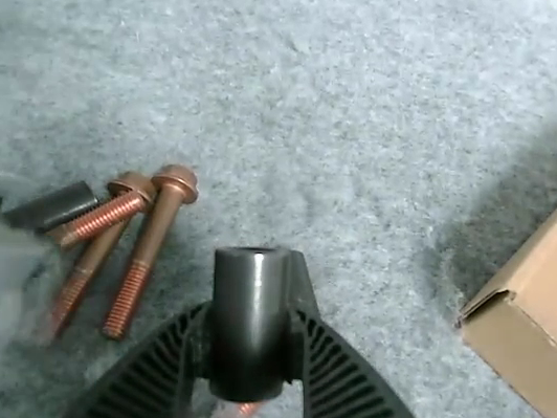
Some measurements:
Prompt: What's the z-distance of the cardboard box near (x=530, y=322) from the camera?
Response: 15.6 cm

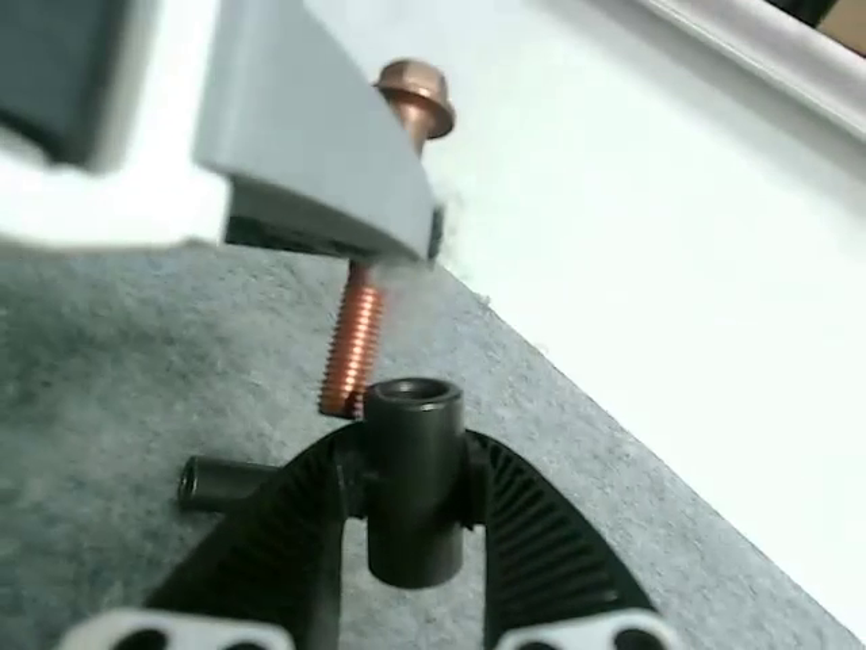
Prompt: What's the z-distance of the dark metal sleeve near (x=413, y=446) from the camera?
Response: 10.7 cm

